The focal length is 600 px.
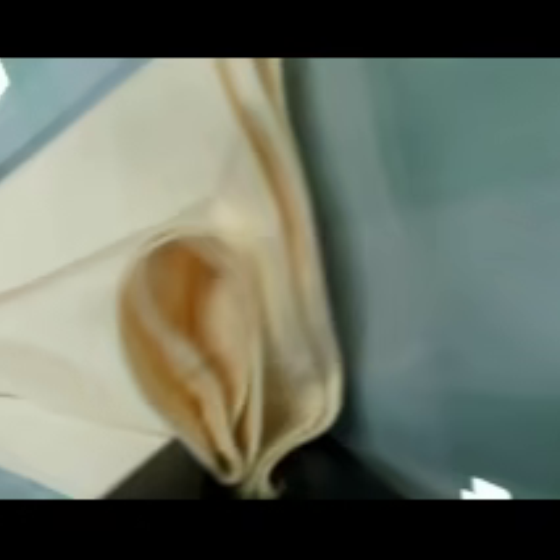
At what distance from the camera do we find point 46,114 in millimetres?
225

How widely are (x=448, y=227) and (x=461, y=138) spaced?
1.9cm

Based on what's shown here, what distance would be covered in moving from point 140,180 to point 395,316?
90mm

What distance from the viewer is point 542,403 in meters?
0.130

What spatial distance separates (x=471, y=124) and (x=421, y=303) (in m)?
0.042

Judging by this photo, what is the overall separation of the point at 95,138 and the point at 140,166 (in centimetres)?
2.3

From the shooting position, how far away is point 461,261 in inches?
5.15

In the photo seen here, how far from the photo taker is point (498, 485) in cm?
15.2

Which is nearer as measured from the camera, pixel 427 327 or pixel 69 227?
pixel 427 327

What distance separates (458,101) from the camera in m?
0.119

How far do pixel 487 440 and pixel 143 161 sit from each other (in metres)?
0.126

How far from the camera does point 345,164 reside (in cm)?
14.9

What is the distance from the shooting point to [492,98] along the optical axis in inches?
4.52

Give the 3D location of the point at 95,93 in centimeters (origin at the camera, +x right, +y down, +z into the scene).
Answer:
(-6.1, -6.2, 19.9)

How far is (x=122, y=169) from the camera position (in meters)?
0.192

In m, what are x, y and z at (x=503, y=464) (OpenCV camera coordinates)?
(0.054, 0.045, 0.149)

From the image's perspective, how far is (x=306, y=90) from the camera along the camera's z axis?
0.492 feet

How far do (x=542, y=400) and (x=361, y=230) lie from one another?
0.185 ft

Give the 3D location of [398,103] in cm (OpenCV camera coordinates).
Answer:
(2.4, -3.6, 12.8)

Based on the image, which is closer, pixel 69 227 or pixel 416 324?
pixel 416 324

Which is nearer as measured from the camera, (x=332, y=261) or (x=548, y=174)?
(x=548, y=174)
